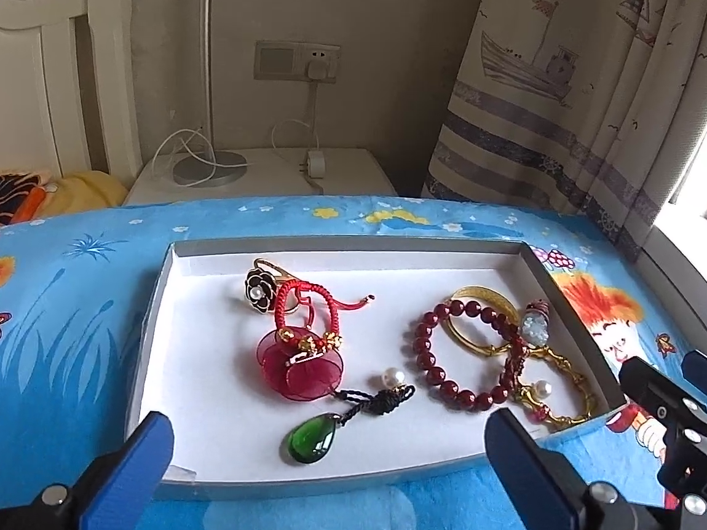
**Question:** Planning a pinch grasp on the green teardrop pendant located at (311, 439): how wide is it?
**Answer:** 2.7 cm

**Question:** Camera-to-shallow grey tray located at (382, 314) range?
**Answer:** 25.9 cm

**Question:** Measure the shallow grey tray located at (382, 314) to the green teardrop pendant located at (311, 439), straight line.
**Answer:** 10.8 cm

